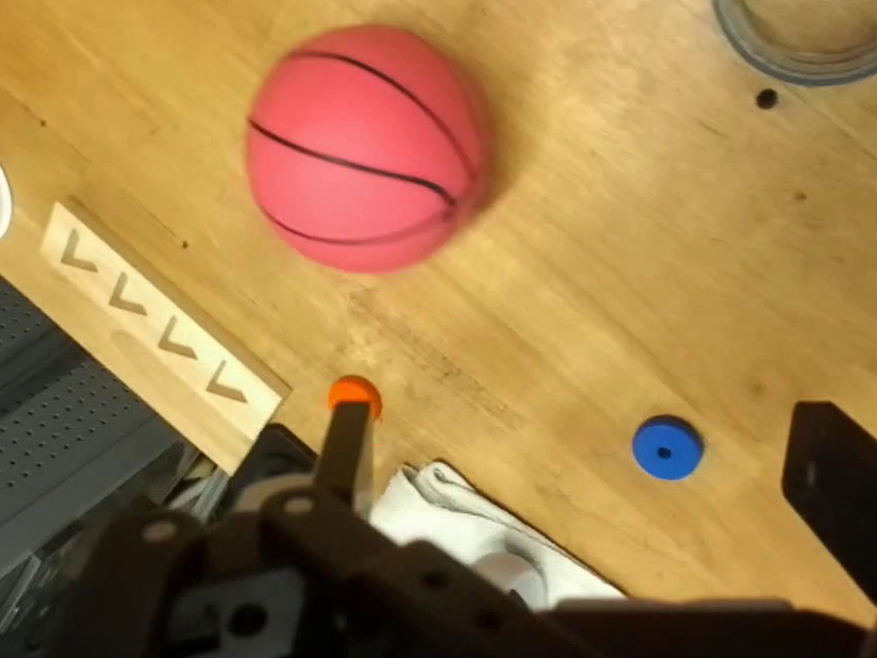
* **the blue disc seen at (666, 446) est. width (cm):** 3.9
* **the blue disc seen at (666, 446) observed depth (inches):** 17.4
